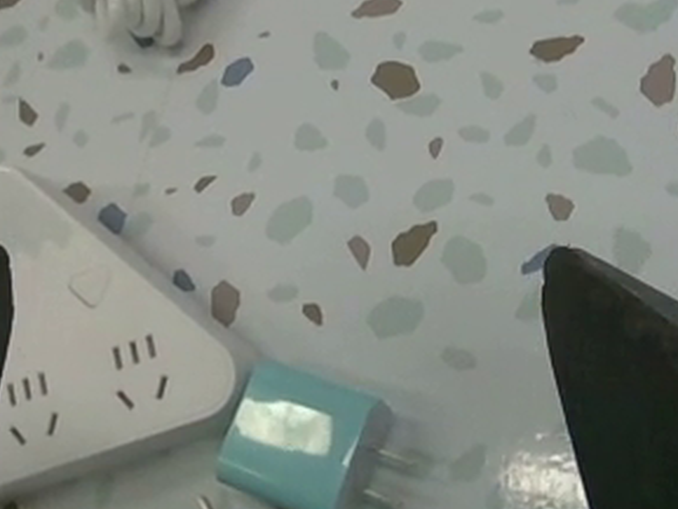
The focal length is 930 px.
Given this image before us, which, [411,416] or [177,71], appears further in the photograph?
[177,71]

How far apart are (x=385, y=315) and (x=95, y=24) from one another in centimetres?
21.0

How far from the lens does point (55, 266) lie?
0.327m

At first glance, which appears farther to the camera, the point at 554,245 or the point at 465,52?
the point at 465,52

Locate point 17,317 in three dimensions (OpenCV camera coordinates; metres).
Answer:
(-0.114, 0.022, 0.326)

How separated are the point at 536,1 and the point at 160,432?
0.214m

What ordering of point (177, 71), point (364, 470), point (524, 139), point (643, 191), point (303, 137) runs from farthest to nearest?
point (177, 71) > point (303, 137) > point (524, 139) > point (643, 191) > point (364, 470)

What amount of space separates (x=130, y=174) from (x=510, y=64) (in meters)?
0.162

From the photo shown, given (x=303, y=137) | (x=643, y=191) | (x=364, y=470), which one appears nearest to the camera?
(x=364, y=470)

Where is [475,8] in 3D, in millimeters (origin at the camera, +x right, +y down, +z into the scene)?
(54, -99, 365)

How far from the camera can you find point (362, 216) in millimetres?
345

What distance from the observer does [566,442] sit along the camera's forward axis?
0.969ft

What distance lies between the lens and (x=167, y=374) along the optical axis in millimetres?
309

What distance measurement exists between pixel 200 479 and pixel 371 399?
0.244 ft

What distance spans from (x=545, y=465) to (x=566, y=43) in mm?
155

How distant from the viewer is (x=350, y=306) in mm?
334

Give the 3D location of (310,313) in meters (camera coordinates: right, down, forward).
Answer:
(-0.011, 0.021, 0.337)

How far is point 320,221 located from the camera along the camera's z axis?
1.148ft

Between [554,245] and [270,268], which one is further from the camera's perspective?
[270,268]

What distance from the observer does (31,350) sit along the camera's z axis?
0.322 metres

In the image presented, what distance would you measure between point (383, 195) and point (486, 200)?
3.8cm

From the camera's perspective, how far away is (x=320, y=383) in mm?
299

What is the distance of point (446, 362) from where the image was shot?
316mm
